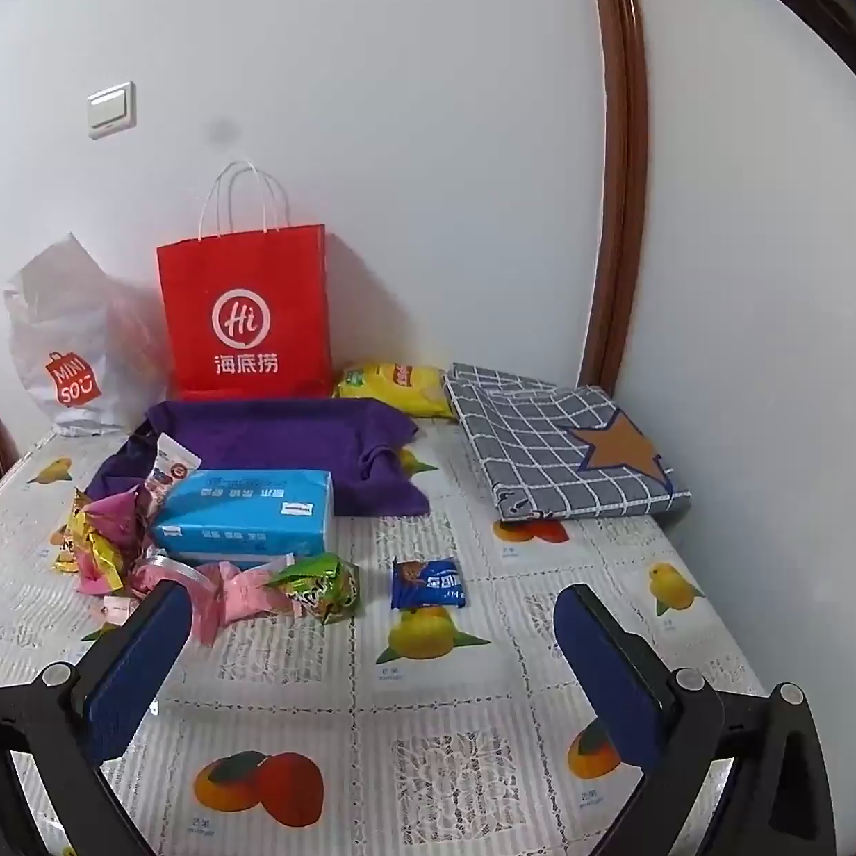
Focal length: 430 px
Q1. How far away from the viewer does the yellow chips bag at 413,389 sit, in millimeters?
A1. approx. 625 millimeters

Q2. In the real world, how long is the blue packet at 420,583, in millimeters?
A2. approx. 59 millimeters

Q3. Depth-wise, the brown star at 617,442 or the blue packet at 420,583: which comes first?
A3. the blue packet

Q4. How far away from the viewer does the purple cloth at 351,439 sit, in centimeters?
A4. approx. 55.2 centimeters

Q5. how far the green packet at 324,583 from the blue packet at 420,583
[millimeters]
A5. approx. 86 millimeters

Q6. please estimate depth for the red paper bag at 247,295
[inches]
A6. approx. 20.5 inches

